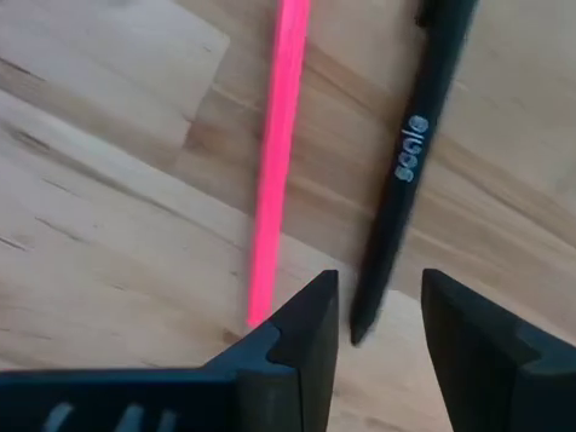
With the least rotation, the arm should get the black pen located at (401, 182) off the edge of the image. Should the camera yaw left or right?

Left

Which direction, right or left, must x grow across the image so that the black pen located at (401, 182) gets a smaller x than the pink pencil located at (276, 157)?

Left

